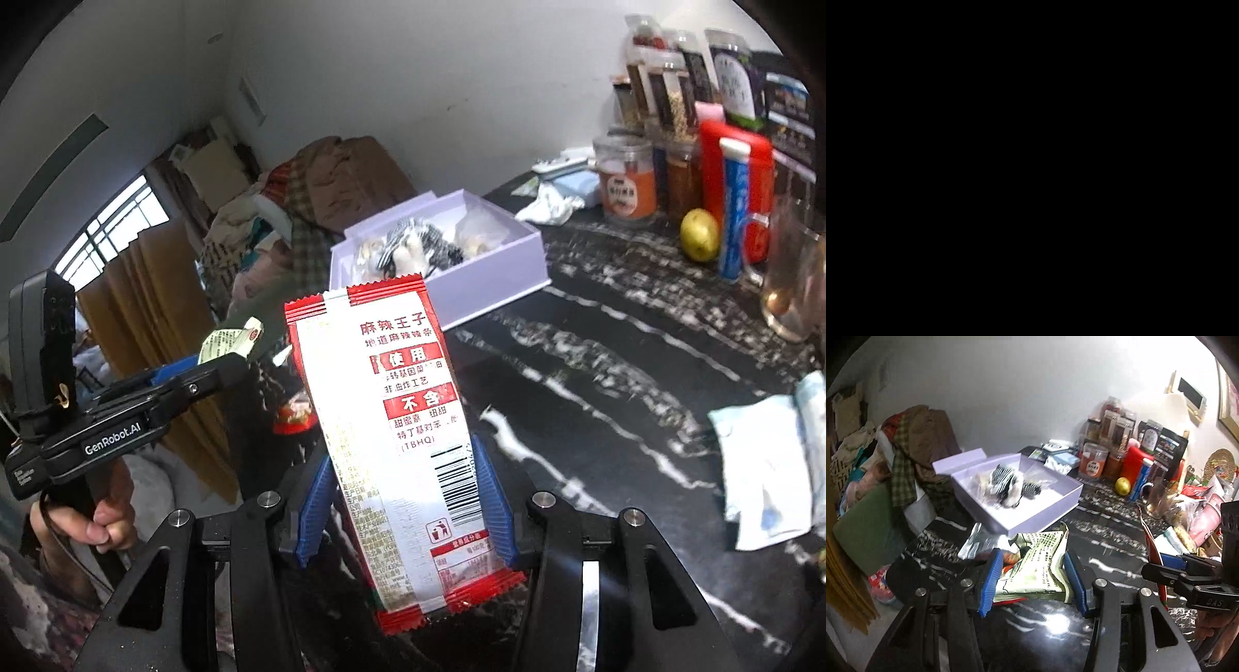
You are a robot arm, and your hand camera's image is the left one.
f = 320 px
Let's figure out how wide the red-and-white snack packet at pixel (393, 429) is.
approx. 49mm
